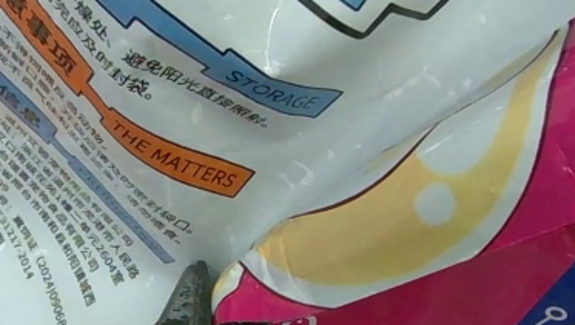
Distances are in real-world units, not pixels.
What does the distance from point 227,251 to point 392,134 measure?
42mm

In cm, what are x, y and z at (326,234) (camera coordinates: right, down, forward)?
(0.6, 1.2, 11.5)

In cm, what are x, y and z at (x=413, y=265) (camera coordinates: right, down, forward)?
(2.1, 1.7, 11.3)

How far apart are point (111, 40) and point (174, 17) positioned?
1.5cm

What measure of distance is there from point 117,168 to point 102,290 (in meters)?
0.029

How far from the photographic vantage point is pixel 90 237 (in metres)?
0.145

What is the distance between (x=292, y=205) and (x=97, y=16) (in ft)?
0.160

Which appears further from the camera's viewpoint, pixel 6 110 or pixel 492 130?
pixel 6 110

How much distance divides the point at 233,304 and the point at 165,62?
4.4 cm

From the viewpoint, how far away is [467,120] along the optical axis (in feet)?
0.357

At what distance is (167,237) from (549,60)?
7.8cm

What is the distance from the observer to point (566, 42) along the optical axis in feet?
0.346

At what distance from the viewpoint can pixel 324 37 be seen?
4.24 inches

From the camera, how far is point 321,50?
10.9 centimetres

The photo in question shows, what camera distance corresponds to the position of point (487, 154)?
0.352 feet

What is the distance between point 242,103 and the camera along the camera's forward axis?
0.385 ft

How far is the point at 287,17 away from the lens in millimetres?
108

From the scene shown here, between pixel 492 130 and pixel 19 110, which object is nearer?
pixel 492 130

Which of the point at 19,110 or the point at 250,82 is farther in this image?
the point at 19,110

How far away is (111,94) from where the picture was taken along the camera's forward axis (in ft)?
0.410

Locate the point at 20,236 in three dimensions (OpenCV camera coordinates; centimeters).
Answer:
(-6.4, 1.8, 15.3)
